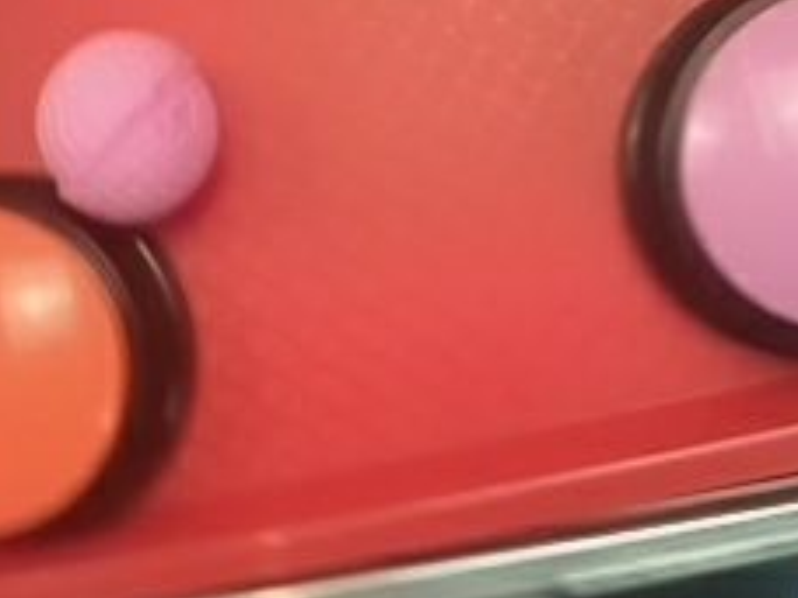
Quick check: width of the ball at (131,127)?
about 1.5 inches
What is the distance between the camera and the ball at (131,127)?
about 9.2 inches
